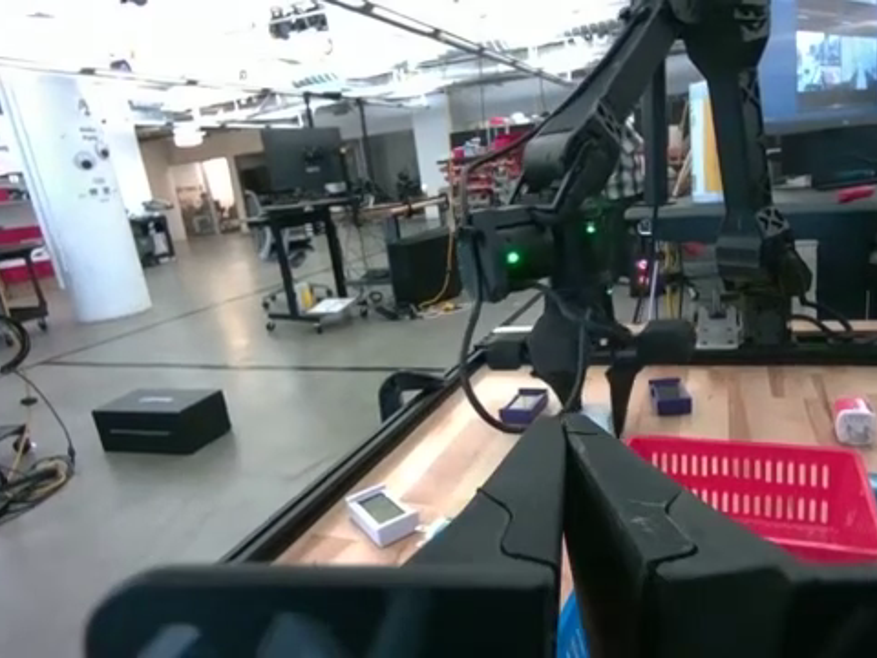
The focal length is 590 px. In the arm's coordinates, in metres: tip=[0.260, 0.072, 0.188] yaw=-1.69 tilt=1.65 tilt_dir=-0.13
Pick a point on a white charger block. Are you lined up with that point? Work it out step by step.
White charger block: pixel (382, 518)
Going straight down, the gripper lands: below the image
Gap right in the image ≈ -0.131 m
Gap up in the image ≈ 0.296 m
Image right, in the arm's axes = (cos(yaw), sin(yaw)) = (cos(-1.69), sin(-1.69)) = (-0.119, -0.993)
Image up, in the arm's axes = (-sin(yaw), cos(yaw)) = (0.993, -0.119)
Move = gap right × image right + gap up × image up = -0.131 × (-0.119, -0.993) + 0.296 × (0.993, -0.119) = (0.310, 0.095) m
New position = tip + move = (0.260, 0.072) + (0.310, 0.095) = (0.570, 0.167) m
Distance to move = √(0.310² + 0.095²) = 0.324 m
Lined up (within 0.02 m)? 0.324 ≥ 0.02, so no
